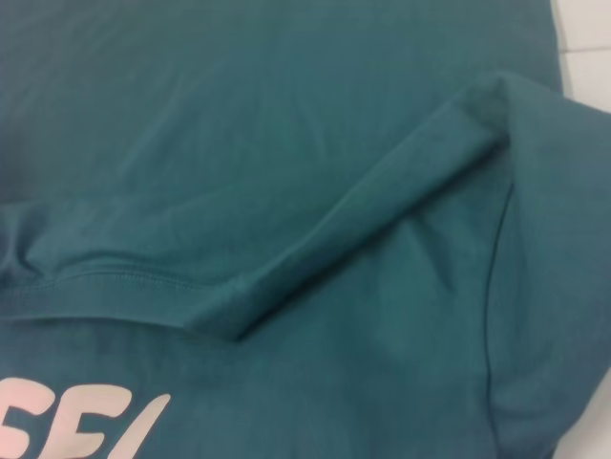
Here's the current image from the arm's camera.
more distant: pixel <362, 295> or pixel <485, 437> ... pixel <362, 295>
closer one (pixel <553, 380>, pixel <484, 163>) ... pixel <553, 380>
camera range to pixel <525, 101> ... 25.9cm
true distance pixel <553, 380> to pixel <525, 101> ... 12.5cm
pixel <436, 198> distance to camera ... 26.7cm
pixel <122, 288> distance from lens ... 27.9cm
